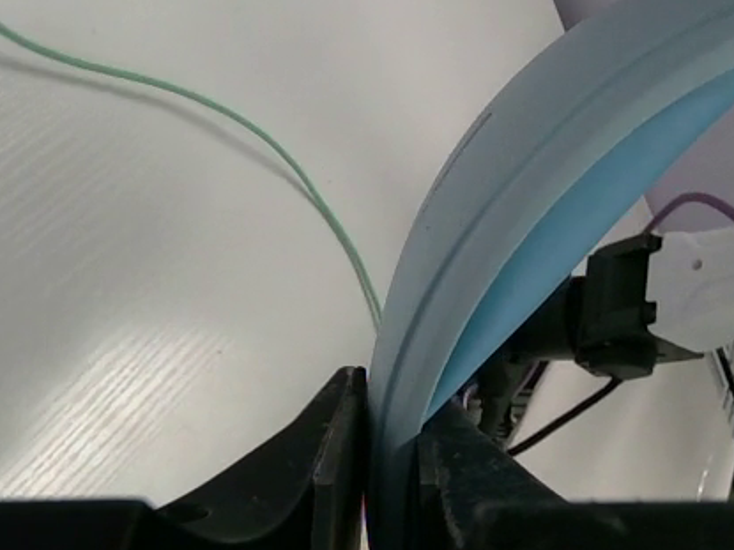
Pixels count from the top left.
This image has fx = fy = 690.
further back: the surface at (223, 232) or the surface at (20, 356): surface at (223, 232)
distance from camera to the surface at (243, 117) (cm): 36.8
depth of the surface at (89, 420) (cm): 29.7
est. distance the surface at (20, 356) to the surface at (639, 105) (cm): 25.7
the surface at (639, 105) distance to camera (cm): 10.2
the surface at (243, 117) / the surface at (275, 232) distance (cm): 6.1
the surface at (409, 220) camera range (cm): 46.0
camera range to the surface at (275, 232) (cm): 37.8
